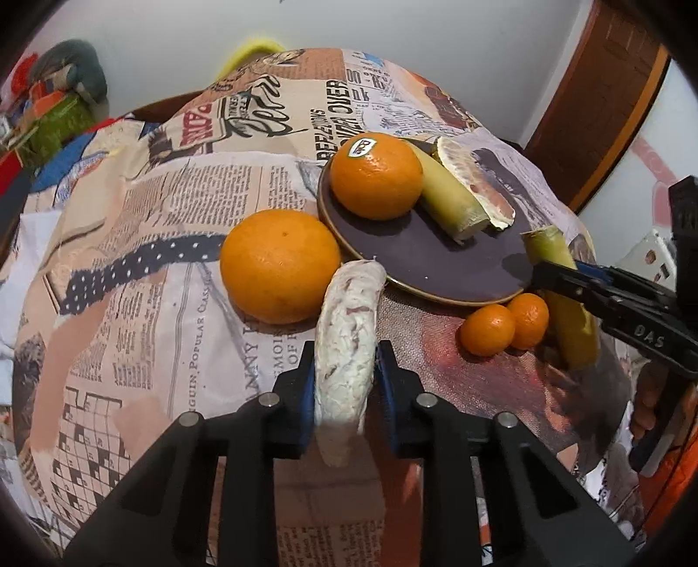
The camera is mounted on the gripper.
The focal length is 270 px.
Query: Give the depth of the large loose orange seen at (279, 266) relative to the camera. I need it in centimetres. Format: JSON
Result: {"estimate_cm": 11}
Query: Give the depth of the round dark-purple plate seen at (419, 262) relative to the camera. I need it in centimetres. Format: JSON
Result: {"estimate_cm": 18}
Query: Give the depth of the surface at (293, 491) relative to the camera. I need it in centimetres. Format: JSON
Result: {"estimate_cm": 9}
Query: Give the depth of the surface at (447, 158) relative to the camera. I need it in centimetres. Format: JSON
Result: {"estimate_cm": 22}
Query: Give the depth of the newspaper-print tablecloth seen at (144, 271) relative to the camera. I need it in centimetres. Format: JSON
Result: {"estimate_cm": 13}
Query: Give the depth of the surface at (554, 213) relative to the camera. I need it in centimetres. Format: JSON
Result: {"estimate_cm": 30}
